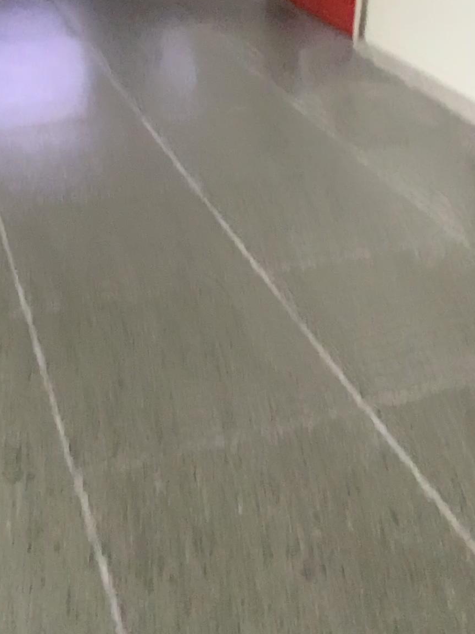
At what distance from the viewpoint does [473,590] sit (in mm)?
1630

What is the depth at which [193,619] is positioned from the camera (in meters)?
1.57

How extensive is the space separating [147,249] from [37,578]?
4.09 ft

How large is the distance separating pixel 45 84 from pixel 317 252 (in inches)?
74.9

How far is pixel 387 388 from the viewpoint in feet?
6.95

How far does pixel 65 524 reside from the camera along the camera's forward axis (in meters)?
1.75

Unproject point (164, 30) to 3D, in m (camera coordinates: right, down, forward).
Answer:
(-0.40, -1.57, 4.71)

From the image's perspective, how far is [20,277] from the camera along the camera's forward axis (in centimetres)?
253

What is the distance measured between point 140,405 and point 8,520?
0.42 m

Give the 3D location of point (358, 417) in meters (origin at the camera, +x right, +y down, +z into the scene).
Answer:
(0.28, 0.23, 2.03)

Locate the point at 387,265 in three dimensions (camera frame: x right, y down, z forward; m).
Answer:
(0.45, -0.16, 2.62)

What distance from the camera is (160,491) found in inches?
72.0

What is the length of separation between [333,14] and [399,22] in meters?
0.81

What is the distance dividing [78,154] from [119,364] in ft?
4.44

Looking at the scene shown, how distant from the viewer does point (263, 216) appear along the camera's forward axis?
2882 millimetres

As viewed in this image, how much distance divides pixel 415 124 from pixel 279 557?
7.77 ft

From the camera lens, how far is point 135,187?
9.99ft

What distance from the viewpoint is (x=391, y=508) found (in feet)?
5.91
